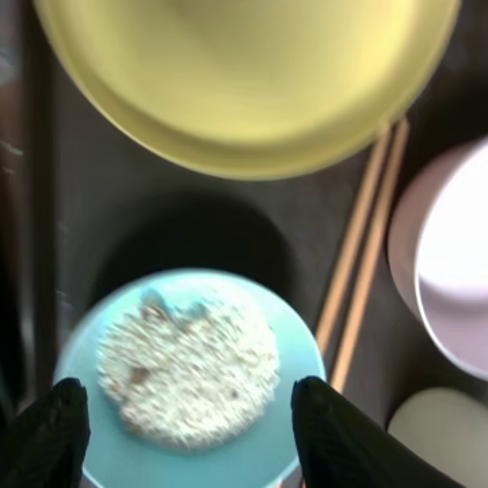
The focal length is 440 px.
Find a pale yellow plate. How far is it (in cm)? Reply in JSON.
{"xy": [254, 87], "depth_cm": 21.2}
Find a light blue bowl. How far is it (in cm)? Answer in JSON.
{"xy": [126, 462], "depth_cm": 21.7}
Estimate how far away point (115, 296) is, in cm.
22.5
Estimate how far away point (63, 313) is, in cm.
22.9
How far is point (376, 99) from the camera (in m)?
0.206
